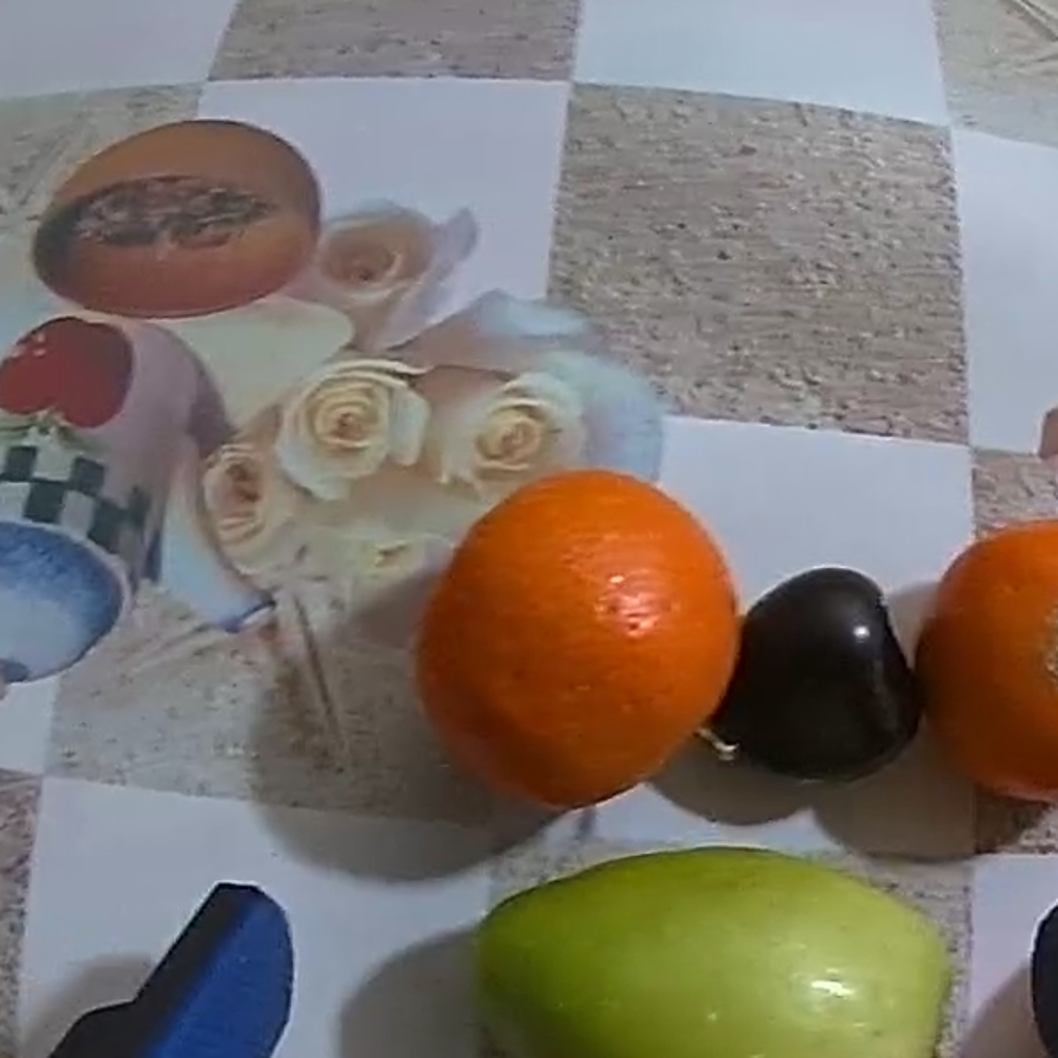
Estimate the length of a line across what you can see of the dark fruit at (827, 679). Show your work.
True size ≈ 2.7 cm
Endpoints: (795, 778), (862, 576)
Size in pixels = sqrt((862 - 795)^2 + (778 - 576)^2) = 213 px
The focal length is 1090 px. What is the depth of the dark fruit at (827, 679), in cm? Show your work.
Depth = focal length * true size / size in pixels = 1090 * 2.7 / 213 = 13.8 cm
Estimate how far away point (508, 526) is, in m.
0.120
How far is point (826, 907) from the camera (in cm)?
11.2
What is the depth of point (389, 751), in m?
0.146
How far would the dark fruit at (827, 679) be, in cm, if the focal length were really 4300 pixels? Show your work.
Depth = focal length * true size / size in pixels = 4300 * 2.7 / 213 = 54.5 cm
